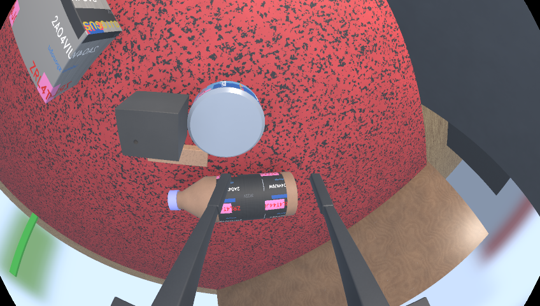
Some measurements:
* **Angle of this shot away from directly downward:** 38°
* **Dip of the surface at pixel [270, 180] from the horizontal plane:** 89°
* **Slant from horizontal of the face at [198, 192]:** 71°
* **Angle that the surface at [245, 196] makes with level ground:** 51°
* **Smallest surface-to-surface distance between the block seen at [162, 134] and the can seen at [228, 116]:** 0.005 m
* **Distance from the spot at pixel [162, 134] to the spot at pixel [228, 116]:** 0.069 m
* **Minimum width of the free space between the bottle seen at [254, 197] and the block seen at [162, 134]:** 0.056 m
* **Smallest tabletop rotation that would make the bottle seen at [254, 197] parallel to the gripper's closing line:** 5°
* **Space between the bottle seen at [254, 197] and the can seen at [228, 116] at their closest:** 0.039 m
